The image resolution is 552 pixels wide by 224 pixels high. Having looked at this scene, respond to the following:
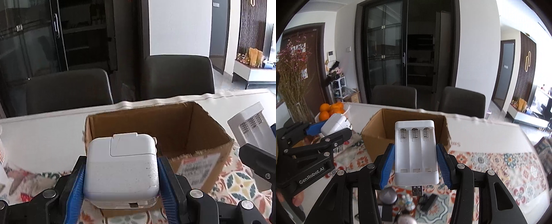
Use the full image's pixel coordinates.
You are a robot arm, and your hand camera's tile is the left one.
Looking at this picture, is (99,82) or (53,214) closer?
(53,214)

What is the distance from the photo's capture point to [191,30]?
1.408 m

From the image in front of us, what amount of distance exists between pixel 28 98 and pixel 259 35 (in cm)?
335.6

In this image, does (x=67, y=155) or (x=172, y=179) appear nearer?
(x=172, y=179)

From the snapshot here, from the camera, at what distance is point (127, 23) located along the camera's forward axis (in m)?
1.476

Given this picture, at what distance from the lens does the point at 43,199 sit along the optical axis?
6.6 cm

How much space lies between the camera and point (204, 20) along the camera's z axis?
54.06 inches

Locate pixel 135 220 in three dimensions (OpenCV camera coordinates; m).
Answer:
(-0.001, 0.213, 0.303)

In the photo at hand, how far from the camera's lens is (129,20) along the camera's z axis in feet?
4.794

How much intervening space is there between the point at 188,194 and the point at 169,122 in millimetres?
324

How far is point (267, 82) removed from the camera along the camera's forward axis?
238.3cm

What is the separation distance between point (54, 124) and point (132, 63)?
1.262 m

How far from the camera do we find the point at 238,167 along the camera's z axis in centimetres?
40.3

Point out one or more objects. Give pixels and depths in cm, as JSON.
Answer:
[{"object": "charger", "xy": [254, 127], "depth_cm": 14.2}, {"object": "white square power adapter", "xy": [121, 173], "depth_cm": 9.6}, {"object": "open cardboard box", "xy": [194, 130], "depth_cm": 39.6}]

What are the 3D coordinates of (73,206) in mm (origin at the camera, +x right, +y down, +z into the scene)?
(-29, 44, 71)

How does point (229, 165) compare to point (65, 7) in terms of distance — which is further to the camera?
point (65, 7)

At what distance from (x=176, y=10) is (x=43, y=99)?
4.049 ft

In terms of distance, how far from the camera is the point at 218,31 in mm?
3482
